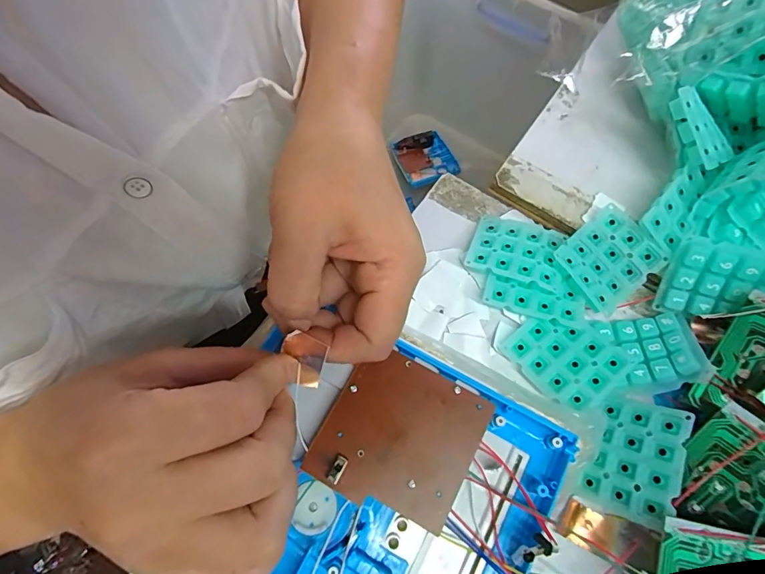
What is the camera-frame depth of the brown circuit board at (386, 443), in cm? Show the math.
Opposite edges: (332, 405), (467, 472)
Physical size across the view ≈ 7.6 cm
Size in the image = √((467 - 332)² + (472 - 405)²) = 151 px
Focal length ≈ 430 px
Depth = focal length · physical size / size in the image = 430 · 7.6 / 151 = 21.6 cm
